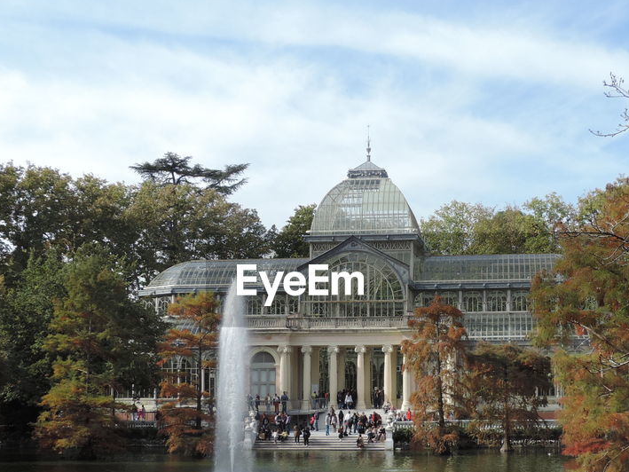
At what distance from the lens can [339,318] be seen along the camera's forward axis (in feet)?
198

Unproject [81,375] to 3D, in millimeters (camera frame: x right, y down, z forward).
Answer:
(-10354, 6238, 42928)

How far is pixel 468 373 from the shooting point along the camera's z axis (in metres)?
42.3

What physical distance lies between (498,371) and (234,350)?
12.6 metres

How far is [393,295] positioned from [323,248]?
6.62 metres

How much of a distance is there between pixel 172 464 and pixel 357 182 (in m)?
30.8

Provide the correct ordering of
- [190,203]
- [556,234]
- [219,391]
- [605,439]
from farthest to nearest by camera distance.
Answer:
1. [190,203]
2. [219,391]
3. [605,439]
4. [556,234]

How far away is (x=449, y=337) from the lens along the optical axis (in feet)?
139

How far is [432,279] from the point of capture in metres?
62.8

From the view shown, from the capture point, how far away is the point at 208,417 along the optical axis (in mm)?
42508

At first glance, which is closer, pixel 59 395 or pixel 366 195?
pixel 59 395

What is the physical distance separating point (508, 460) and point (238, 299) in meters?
25.6

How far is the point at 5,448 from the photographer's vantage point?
49746 mm

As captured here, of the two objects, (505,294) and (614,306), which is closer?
(614,306)

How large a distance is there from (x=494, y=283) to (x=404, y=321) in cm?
643

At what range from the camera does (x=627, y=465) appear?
1735 centimetres

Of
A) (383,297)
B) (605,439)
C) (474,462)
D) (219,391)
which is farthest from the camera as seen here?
(383,297)

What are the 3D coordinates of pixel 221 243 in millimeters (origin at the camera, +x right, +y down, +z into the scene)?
(-7325, 629, 76061)

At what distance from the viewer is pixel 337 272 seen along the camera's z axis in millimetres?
60831

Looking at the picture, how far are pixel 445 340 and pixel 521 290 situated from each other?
19704mm

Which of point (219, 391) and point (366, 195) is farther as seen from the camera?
point (366, 195)

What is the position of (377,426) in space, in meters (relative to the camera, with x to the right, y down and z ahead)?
(3.13, 9.45, 46.86)

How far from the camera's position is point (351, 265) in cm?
6098
